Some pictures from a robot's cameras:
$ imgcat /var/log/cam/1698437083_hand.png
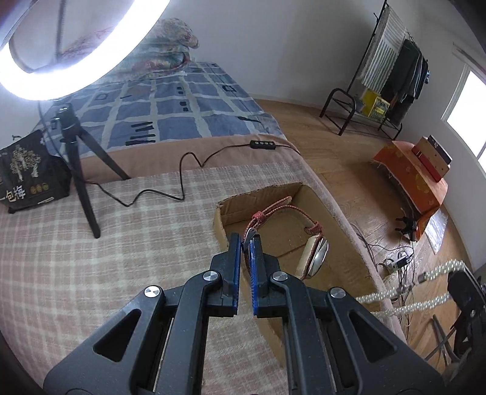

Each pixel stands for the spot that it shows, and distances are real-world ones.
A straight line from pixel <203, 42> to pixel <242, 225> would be 137 cm long.
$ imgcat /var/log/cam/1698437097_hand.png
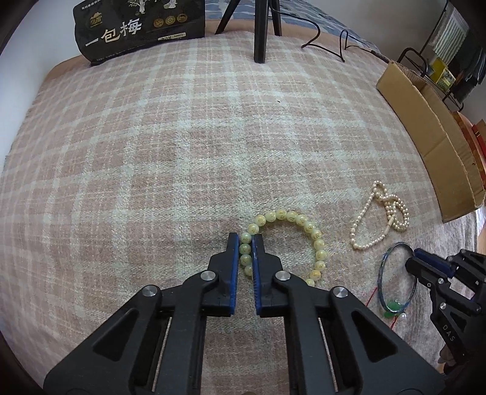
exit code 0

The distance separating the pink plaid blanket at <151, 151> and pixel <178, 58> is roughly 16 cm.
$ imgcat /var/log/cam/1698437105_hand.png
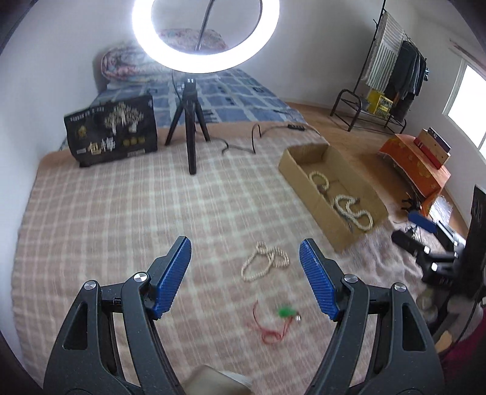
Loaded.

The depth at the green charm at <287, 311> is 24 cm.
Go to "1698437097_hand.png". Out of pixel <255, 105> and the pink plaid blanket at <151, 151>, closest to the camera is the pink plaid blanket at <151, 151>.
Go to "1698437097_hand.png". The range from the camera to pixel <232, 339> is 9 cm.
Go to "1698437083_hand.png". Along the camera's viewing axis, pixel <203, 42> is 102 cm out.
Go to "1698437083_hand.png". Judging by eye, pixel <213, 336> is 19 cm from the camera.
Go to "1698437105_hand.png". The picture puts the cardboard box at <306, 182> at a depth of 36 cm.
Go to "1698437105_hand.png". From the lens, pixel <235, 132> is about 54 cm away.
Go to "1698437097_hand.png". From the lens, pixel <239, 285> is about 11 cm away.
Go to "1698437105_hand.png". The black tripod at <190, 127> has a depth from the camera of 37 cm.
